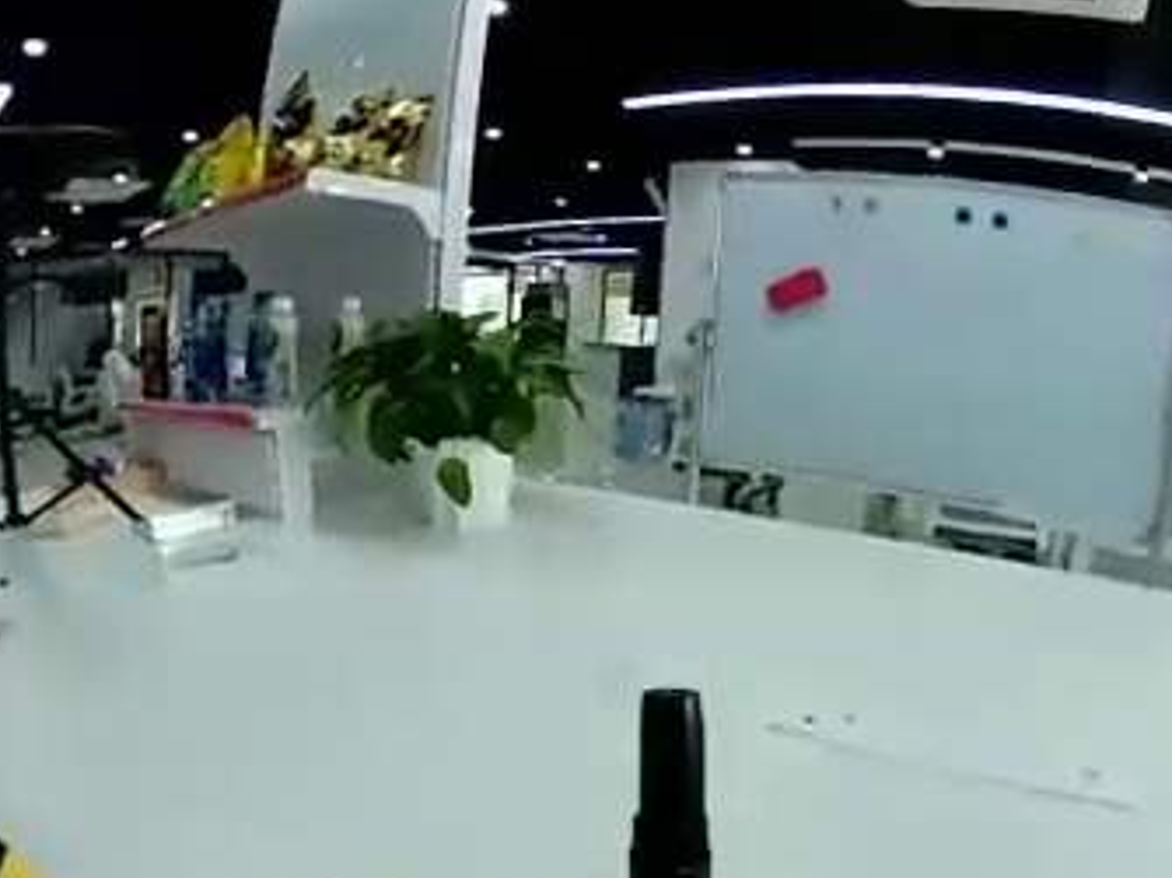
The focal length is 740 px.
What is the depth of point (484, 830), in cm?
40.5
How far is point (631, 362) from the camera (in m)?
5.456
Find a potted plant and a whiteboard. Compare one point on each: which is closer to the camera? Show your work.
Potted plant: pixel (446, 393), depth ≈ 88.6 cm
Whiteboard: pixel (988, 348), depth ≈ 117.3 cm
Depths: 88.6 < 117.3
Closer to the camera: potted plant
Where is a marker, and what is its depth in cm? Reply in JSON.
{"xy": [669, 858], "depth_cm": 10.8}
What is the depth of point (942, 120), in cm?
407.9
